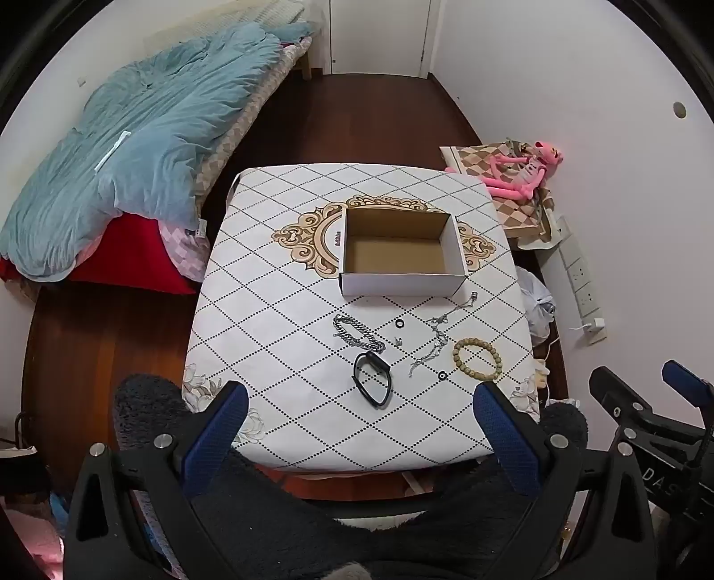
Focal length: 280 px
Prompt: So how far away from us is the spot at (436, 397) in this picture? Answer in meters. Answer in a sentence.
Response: I'd estimate 0.363 m.

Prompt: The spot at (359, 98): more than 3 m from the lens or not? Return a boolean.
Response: False

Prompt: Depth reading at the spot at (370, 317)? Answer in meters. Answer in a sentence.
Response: The depth is 0.411 m.

